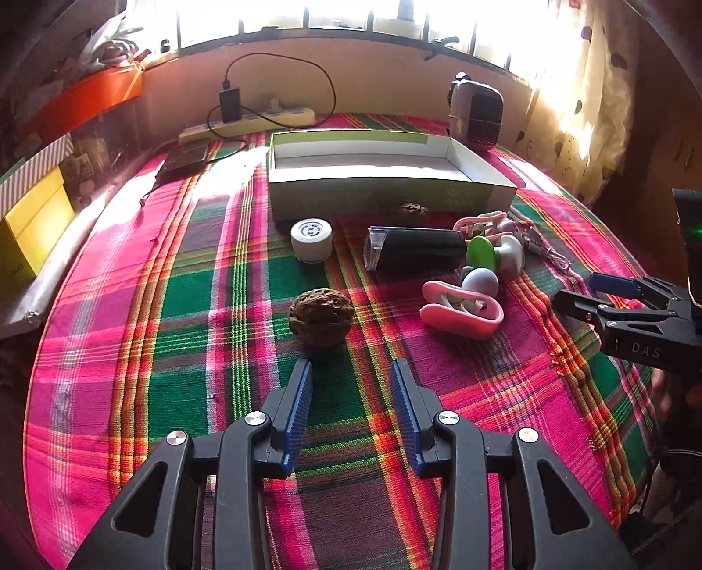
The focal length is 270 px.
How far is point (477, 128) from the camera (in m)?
0.365
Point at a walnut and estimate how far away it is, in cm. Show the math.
Position in the image: (320, 315)
Edges: (290, 307), (350, 327)
Span in the image = sqrt((350 - 290)**2 + (327 - 307)**2) = 63 px
Actual span ~ 3.0 cm
Depth = focal length * actual span / span in the image = 270 * 3.0 / 63 = 12.9 cm
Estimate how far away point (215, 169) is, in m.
0.283
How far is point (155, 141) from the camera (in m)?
0.421
